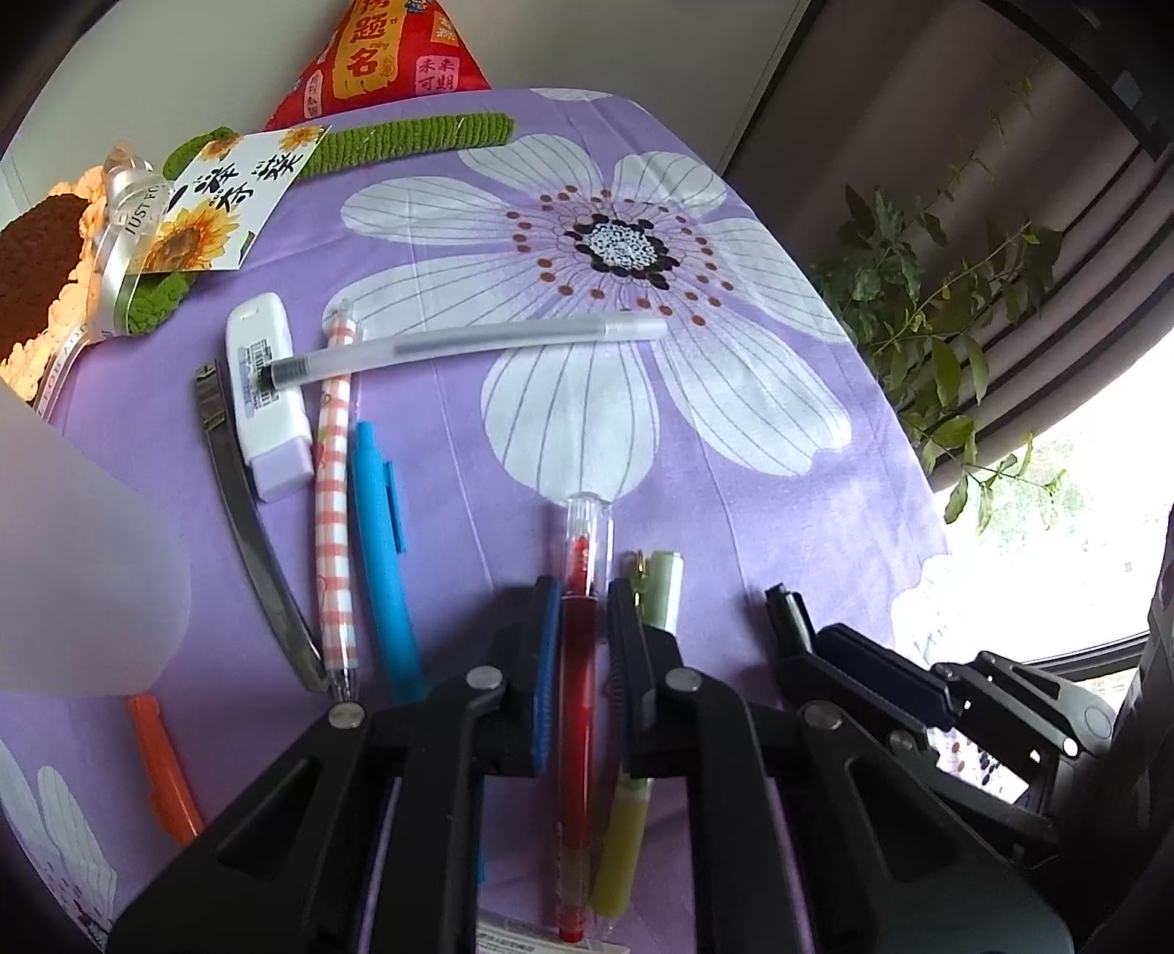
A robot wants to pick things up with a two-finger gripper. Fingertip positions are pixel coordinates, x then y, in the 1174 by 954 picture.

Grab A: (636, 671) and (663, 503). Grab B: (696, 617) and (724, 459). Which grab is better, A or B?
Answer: A

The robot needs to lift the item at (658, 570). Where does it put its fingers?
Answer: [[631, 655], [682, 517]]

